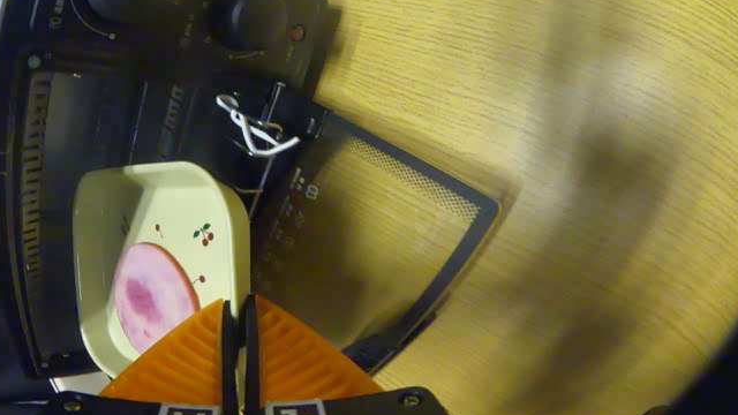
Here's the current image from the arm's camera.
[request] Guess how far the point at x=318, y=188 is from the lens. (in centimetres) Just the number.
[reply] 19.5
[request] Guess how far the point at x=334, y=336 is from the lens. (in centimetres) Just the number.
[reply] 20.2
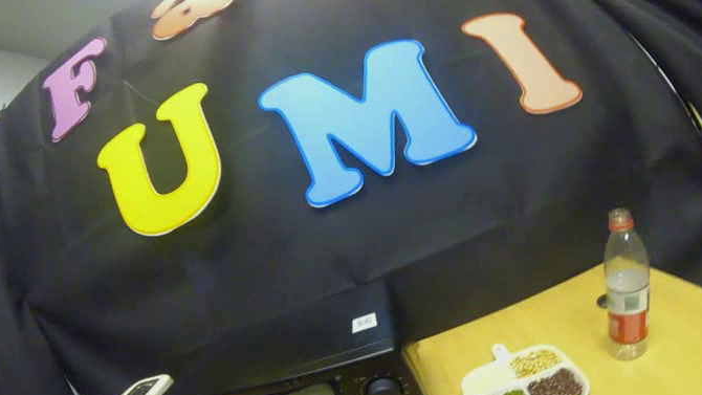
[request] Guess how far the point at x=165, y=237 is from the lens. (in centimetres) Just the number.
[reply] 62.3
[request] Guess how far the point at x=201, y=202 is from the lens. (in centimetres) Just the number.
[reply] 61.2
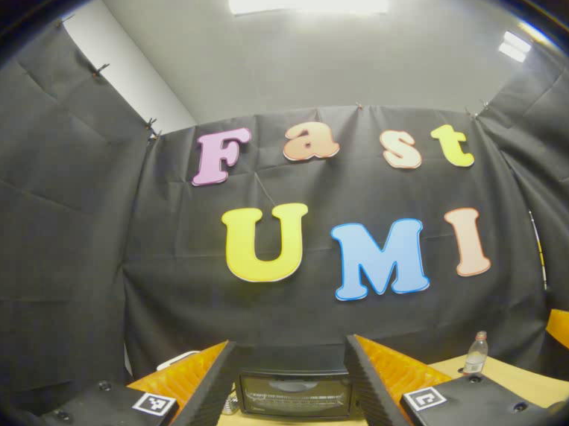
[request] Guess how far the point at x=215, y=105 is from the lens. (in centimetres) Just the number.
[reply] 269.4
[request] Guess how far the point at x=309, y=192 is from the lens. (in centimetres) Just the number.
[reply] 99.0
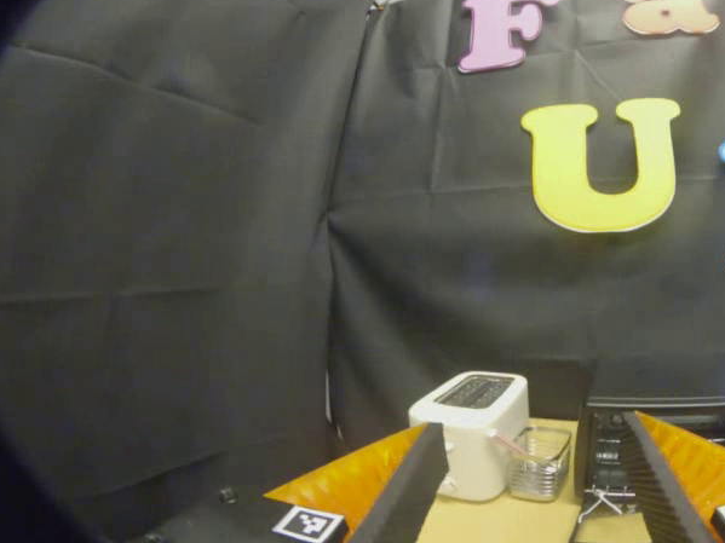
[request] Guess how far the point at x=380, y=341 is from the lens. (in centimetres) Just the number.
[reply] 94.5
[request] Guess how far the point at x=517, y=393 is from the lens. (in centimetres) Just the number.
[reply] 52.7
